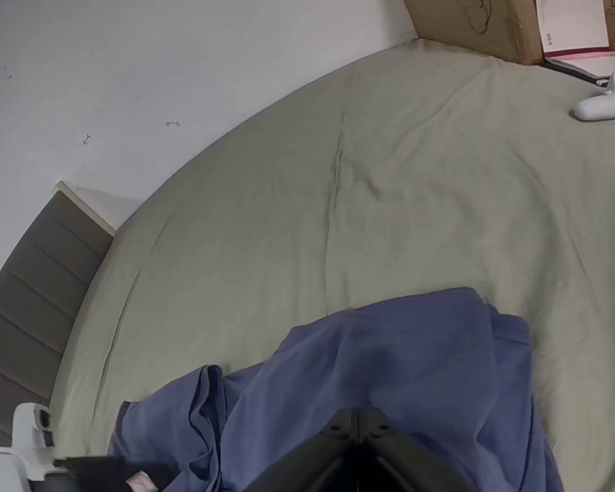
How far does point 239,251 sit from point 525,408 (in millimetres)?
368

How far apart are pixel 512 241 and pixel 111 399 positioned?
0.575 m

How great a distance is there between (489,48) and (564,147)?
44.9cm

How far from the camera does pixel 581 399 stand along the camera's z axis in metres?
0.102

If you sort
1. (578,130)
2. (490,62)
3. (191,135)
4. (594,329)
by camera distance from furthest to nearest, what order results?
(191,135) → (490,62) → (578,130) → (594,329)

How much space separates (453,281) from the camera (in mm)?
206

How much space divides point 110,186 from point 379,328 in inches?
53.18

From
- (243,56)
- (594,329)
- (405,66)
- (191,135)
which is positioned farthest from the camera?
(191,135)

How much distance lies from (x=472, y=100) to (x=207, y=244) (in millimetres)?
473

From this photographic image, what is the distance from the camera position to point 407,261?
0.243m

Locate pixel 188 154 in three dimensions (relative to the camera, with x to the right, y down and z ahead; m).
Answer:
(-0.475, -0.370, 1.088)

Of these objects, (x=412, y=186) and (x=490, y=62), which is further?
(x=490, y=62)

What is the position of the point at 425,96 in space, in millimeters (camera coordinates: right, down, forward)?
(191, -267, 445)

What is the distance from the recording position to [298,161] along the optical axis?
19.45 inches

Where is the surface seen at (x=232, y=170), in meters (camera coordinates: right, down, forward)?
(-0.174, -0.175, 0.660)

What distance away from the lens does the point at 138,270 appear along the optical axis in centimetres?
61.9

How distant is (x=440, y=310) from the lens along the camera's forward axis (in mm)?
177

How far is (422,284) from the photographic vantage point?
0.722ft

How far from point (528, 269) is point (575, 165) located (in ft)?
0.495

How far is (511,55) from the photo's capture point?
1.394 ft

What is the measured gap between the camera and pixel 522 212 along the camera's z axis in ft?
0.688

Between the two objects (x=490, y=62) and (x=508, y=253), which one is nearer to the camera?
(x=508, y=253)

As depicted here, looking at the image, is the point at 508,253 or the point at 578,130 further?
the point at 578,130
